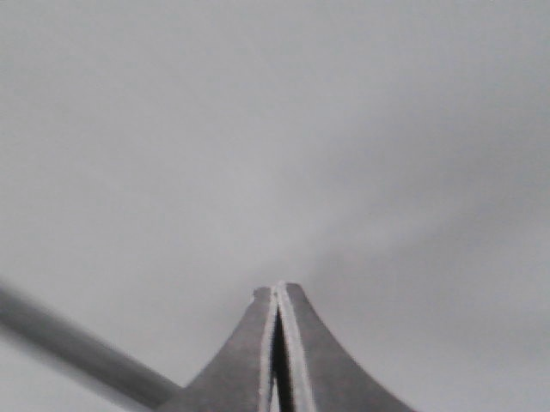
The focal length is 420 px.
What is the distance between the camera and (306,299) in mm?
101

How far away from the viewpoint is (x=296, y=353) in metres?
0.083

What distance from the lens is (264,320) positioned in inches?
3.74

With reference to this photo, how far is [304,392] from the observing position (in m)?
0.067

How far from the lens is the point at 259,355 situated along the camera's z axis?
7.9 centimetres

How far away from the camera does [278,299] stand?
0.332 feet

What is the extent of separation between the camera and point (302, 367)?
77 millimetres

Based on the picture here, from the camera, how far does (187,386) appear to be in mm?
68

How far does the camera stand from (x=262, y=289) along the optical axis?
0.107 m
